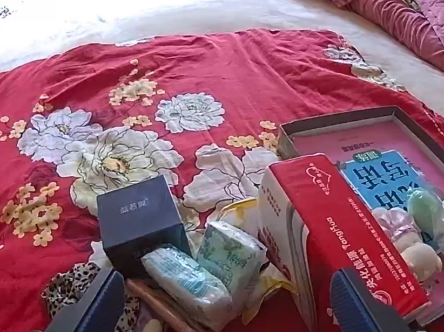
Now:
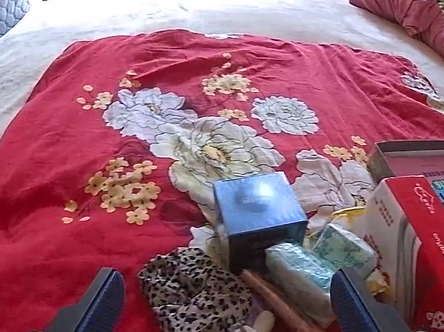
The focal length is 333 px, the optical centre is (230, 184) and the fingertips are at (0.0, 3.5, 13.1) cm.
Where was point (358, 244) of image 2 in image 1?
[240, 240]
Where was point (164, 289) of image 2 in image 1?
[62, 306]
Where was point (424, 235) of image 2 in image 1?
[314, 221]
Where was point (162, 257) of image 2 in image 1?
[61, 276]
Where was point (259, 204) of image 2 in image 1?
[136, 212]
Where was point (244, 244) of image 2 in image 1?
[128, 254]
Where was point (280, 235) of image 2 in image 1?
[158, 241]
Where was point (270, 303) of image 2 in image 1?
[156, 311]
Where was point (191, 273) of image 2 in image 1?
[83, 288]
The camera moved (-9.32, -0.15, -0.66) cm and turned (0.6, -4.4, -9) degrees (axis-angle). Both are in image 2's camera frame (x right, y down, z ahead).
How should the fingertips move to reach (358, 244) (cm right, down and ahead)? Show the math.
In image 1: (240, 240)
Lens distortion: too large to triangulate
Estimated depth ≈ 27.6 cm
Right of the camera ≈ 11.4 cm
Down from the camera ≈ 5.3 cm
Offset = (right, down, depth) - fingertips = (11.4, 5.3, 27.6) - (0.0, 3.5, 13.1) = (11.4, 1.8, 14.5) cm
Between the fingers? no
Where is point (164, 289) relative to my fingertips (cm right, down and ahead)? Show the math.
In image 1: (62, 306)
Lens distortion: too large to triangulate
Estimated depth ≈ 28.2 cm
Right of the camera ≈ -5.8 cm
Down from the camera ≈ 9.4 cm
Offset = (right, down, depth) - fingertips = (-5.8, 9.4, 28.2) - (0.0, 3.5, 13.1) = (-5.8, 5.9, 15.1) cm
Between the fingers? no
